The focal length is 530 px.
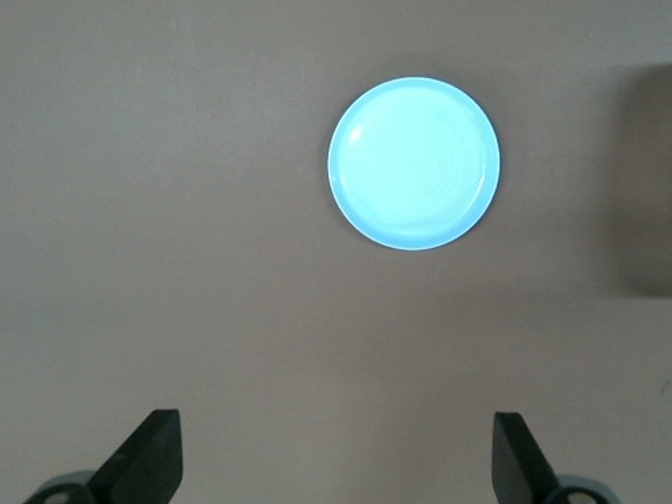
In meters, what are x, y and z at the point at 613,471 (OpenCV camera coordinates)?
(0.339, 0.268, 0.628)

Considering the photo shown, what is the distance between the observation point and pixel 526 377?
618 mm

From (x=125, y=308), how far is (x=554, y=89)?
557 mm

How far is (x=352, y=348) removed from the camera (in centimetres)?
63.4

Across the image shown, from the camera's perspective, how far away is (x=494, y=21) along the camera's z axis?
551 mm

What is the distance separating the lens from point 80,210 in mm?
639

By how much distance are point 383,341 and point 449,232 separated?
15.2cm

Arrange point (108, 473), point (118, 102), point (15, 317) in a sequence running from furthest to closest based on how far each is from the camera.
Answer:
1. point (15, 317)
2. point (118, 102)
3. point (108, 473)

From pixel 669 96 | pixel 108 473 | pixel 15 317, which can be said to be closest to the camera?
pixel 108 473

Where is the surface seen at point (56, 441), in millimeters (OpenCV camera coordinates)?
(-354, 241, 697)

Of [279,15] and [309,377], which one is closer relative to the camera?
[279,15]

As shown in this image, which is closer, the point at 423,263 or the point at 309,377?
the point at 423,263

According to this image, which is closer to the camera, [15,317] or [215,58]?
[215,58]

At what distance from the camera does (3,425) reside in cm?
70.1

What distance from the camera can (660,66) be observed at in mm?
541

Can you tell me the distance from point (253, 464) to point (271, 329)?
180mm

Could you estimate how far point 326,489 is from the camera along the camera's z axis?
0.671m

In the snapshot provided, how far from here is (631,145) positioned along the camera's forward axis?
0.559 metres

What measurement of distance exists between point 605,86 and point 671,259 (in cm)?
20.9

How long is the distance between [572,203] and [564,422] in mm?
264

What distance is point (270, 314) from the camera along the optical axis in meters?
0.637

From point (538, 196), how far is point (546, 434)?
0.948 ft

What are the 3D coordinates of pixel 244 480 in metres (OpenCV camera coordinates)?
(-0.115, 0.287, 0.680)
